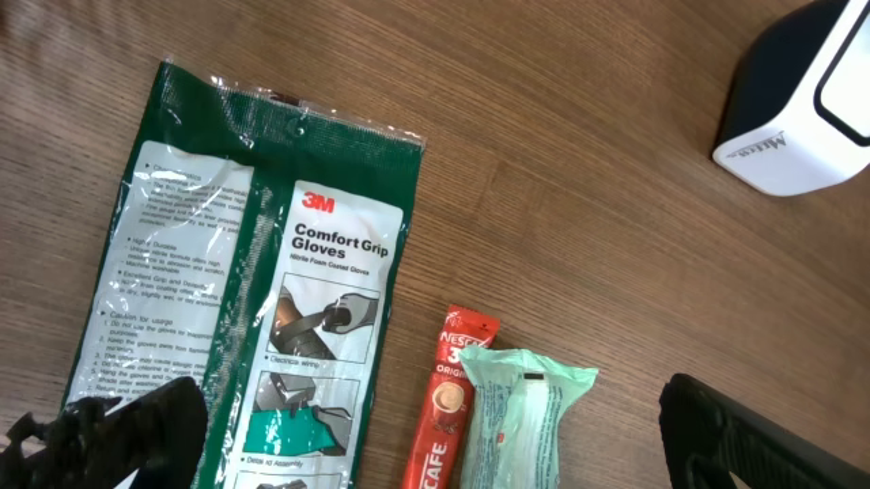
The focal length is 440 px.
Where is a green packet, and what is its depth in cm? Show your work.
Pixel: (261, 224)
Edges: (103, 254), (385, 328)
Size in pixels = sqrt((385 - 103)^2 + (328 - 254)^2) = 292 px
Physical size ≈ 13.3 cm
Distance from the camera = focal length * physical size / size in pixels = 440 * 13.3 / 292 = 20.0 cm
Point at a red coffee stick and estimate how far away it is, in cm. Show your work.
Pixel: (469, 326)
Edges: (426, 395), (469, 410)
Size in pixels = sqrt((469 - 426)^2 + (410 - 395)^2) = 46 px
Physical size ≈ 2.5 cm
Distance from the camera = focal length * physical size / size in pixels = 440 * 2.5 / 46 = 23.9 cm
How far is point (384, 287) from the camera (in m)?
0.24
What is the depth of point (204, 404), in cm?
9.2
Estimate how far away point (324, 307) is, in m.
0.22
